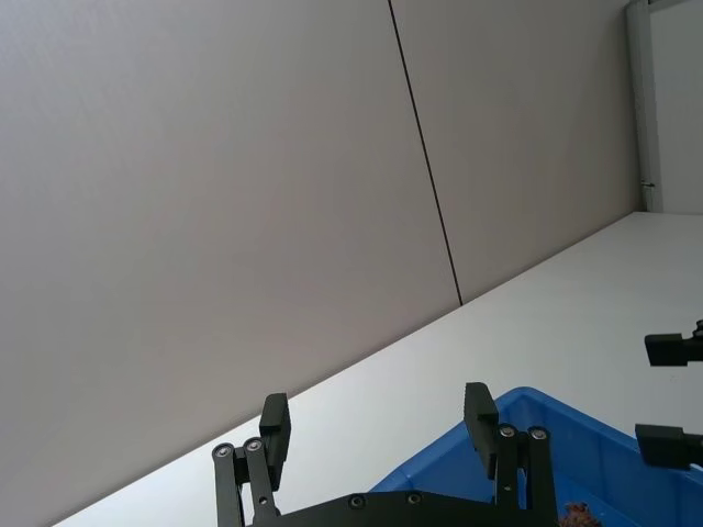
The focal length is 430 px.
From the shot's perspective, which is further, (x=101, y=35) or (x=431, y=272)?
(x=431, y=272)

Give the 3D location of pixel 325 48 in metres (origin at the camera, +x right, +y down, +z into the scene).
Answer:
(-0.032, -0.242, 0.501)

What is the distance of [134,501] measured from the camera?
1.389 ft

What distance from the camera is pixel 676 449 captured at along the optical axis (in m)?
0.181

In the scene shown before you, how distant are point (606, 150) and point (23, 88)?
2.594ft

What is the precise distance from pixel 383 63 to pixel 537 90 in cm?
25.5

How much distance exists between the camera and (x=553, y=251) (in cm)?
70.5

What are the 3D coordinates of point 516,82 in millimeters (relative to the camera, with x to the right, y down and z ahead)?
(235, -250, 617)

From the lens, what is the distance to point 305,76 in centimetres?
49.5

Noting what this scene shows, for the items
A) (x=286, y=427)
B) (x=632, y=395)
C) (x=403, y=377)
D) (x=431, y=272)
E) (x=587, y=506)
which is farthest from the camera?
(x=431, y=272)

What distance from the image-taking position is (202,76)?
0.449 metres

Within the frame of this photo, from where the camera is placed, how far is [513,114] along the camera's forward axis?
0.624 m

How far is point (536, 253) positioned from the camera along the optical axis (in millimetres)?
691

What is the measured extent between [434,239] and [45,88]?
0.464 metres

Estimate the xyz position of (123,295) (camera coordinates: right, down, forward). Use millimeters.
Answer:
(-233, 40, 437)

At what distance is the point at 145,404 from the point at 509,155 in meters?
0.571

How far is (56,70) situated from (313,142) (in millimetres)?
256

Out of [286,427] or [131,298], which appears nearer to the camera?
[286,427]

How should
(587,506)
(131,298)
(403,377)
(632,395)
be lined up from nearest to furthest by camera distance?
(587,506) → (632,395) → (131,298) → (403,377)

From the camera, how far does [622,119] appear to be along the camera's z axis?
716mm

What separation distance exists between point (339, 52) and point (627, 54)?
19.83 inches

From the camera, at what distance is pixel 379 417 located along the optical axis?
45.6 cm

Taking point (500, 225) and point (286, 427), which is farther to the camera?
point (500, 225)
